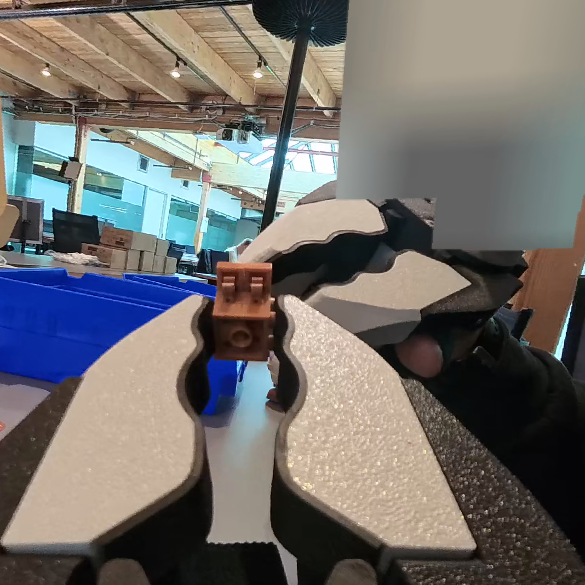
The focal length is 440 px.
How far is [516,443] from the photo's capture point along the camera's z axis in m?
0.307

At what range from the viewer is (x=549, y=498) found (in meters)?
0.317

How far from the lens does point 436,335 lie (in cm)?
18.5

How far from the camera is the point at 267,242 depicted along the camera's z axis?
17.0 centimetres

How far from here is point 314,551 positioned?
0.219 feet

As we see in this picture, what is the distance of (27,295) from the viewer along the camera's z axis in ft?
1.364

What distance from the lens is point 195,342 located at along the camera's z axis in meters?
0.101

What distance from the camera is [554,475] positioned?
314 mm

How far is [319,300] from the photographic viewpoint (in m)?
0.152
